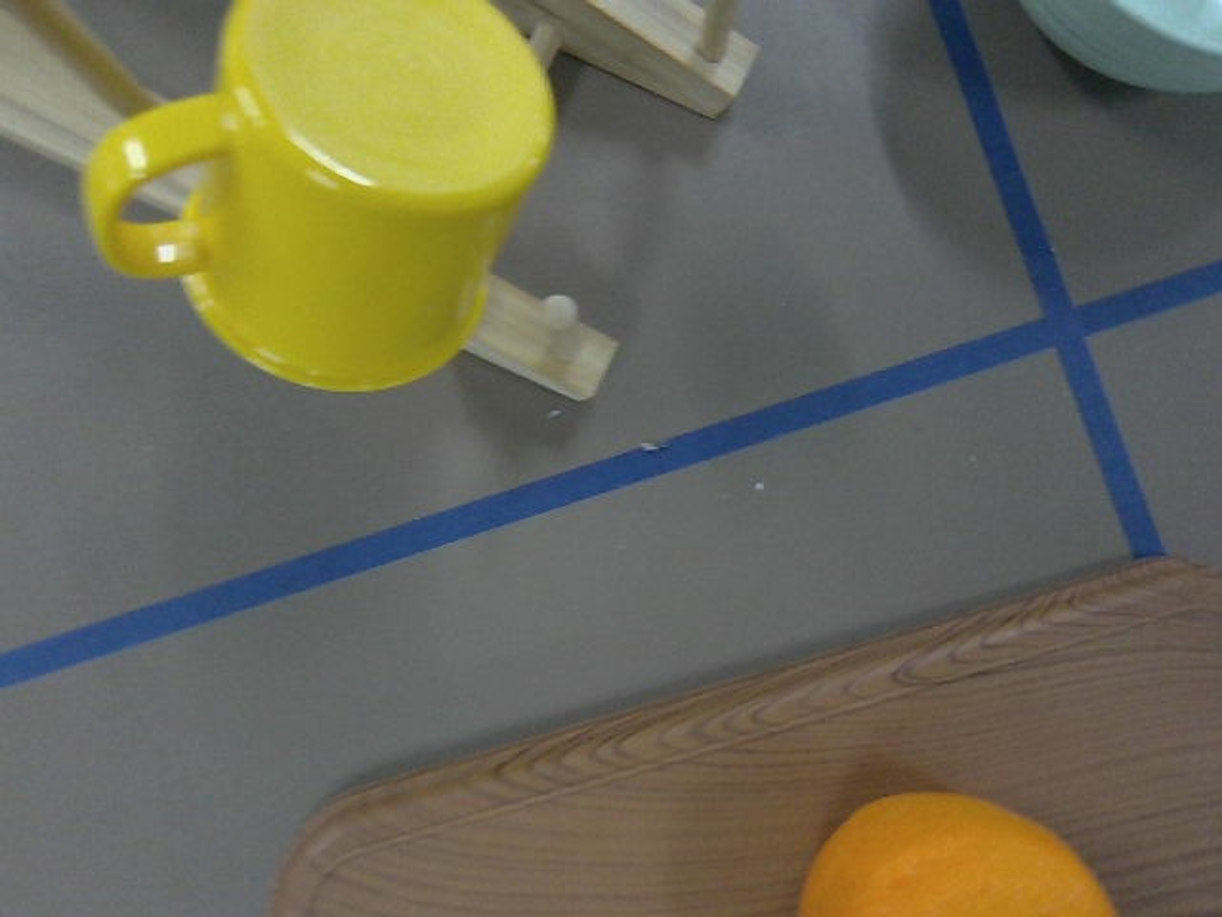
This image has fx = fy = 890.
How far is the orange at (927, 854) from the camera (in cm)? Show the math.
Physical size ≈ 6.2 cm
Edge pixels: (818, 854), (1077, 854)
Size in pixels = 1077 − 818 = 259 px
Depth = focal length × physical size / size in pixels = 890 × 6.2 / 259 = 21.3 cm
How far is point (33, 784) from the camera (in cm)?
26.0
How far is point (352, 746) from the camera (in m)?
0.264
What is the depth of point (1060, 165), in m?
0.289
